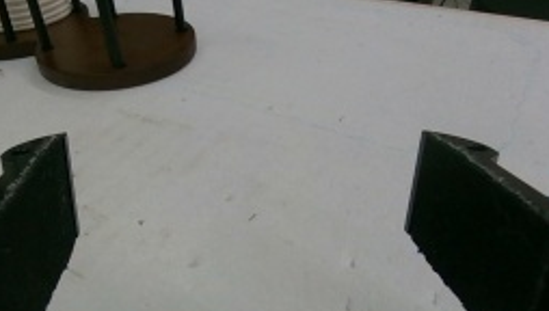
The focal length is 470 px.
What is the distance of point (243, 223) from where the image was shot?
183 millimetres

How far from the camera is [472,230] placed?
92 millimetres

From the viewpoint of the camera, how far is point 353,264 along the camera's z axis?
169 millimetres

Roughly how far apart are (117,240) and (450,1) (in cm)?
213.4

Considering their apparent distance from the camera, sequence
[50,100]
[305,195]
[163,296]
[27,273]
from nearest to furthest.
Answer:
[27,273], [163,296], [305,195], [50,100]

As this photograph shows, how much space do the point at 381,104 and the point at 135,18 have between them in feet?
0.630

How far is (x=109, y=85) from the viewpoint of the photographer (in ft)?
0.890

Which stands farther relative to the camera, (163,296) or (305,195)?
(305,195)

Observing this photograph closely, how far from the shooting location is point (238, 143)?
23.0 centimetres

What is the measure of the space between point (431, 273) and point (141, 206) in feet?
0.367

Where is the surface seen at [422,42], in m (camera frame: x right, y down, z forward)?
(0.096, -0.074, 0.334)

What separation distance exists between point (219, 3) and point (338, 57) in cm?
14.3

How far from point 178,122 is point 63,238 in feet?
0.490

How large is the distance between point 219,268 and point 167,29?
0.701 feet

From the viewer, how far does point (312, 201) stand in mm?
196

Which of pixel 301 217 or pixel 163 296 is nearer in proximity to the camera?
pixel 163 296

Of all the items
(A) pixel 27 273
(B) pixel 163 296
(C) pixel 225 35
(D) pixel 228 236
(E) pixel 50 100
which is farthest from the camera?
(C) pixel 225 35

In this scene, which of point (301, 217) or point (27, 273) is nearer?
point (27, 273)

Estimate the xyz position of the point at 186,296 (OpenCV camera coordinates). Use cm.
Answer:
(-2.9, 4.8, 15.3)

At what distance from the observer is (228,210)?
7.44 inches

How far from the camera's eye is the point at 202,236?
0.580 feet

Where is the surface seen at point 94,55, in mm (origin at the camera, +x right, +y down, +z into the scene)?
(-115, -64, 290)

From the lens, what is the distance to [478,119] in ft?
0.832
